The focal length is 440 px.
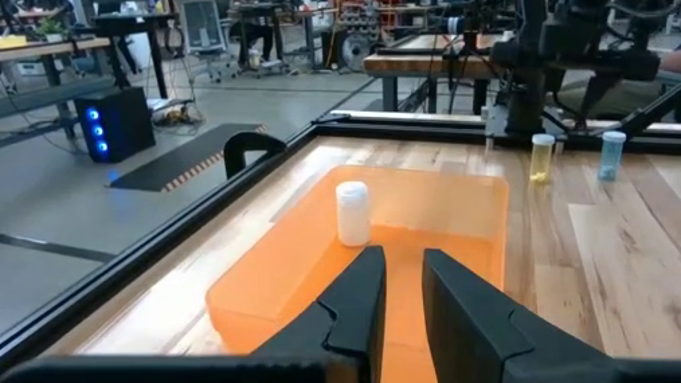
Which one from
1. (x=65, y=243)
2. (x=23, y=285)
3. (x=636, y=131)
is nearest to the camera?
(x=636, y=131)

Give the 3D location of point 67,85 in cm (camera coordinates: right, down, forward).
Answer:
(-200.4, -78.2, 332.3)

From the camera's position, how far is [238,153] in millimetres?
705

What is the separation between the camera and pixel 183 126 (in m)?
3.979

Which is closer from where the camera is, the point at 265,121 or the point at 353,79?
the point at 265,121

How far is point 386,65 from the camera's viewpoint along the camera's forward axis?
1387mm

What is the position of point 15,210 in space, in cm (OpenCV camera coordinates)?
(-188.8, 11.0, 263.5)

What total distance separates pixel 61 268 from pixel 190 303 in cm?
198.7

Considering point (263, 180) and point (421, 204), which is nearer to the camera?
point (421, 204)

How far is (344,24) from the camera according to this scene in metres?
4.545

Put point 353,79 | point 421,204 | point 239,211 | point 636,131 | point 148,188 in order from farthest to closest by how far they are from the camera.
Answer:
1. point 353,79
2. point 148,188
3. point 636,131
4. point 239,211
5. point 421,204

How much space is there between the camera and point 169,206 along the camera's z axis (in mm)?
2521

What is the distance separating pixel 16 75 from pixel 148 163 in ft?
4.837

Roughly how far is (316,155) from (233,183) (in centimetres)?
17.3

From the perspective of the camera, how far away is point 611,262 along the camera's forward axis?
0.395 m

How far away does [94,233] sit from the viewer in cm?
230.0

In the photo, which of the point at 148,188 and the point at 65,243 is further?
the point at 148,188

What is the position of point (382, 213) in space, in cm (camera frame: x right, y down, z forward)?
(4.7, 2.4, 48.4)

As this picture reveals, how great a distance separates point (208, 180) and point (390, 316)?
2646mm

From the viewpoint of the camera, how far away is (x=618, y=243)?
42.2 centimetres

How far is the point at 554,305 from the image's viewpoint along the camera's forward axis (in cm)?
34.7

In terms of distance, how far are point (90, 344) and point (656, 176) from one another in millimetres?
673

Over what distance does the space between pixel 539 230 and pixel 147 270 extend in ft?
1.347
